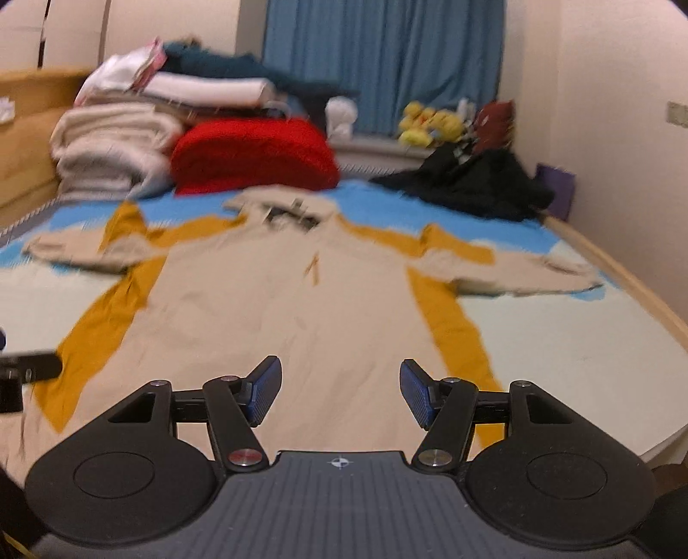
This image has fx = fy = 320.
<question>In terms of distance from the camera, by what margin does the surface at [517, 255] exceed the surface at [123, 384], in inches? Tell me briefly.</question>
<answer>About 18.2 inches.</answer>
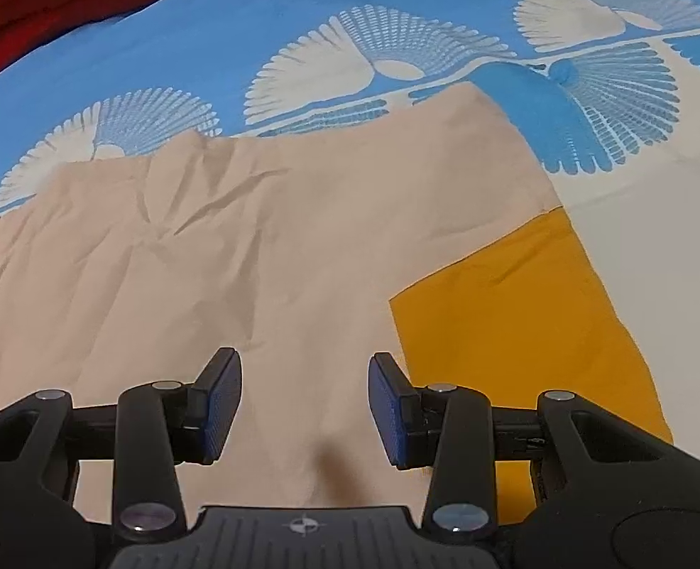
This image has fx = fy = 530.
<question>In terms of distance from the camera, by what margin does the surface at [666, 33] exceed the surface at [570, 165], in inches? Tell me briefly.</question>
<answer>About 3.3 inches.</answer>
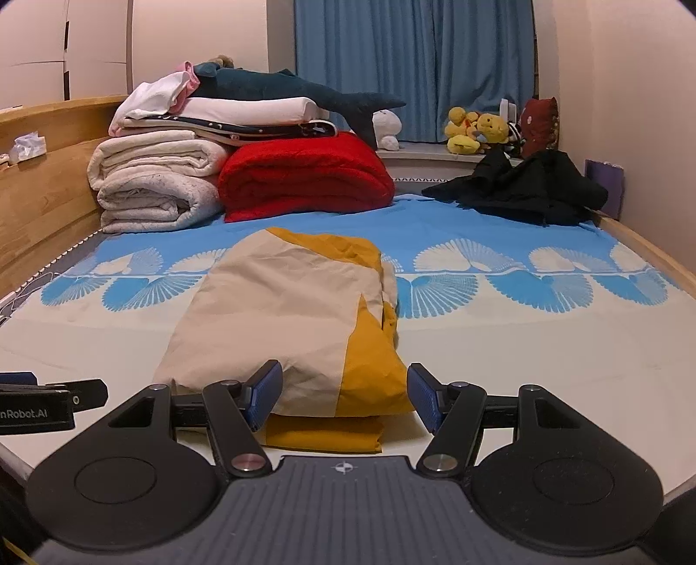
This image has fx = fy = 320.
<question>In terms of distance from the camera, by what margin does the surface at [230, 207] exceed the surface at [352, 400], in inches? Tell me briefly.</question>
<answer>About 28.9 inches.</answer>
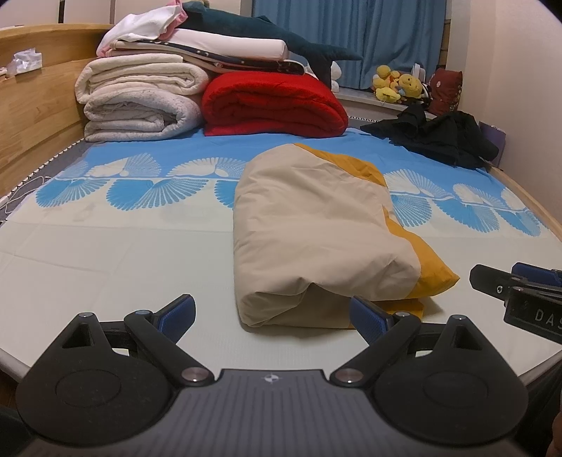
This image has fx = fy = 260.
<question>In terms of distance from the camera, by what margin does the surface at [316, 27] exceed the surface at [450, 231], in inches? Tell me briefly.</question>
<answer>About 40.2 inches.</answer>
